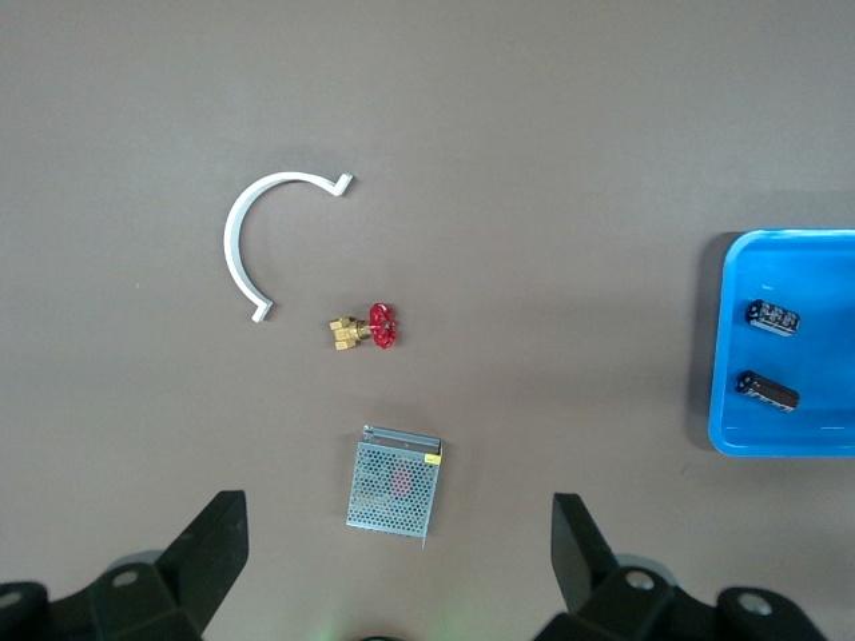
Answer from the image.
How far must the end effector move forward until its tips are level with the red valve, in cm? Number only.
41.7

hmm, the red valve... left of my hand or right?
left

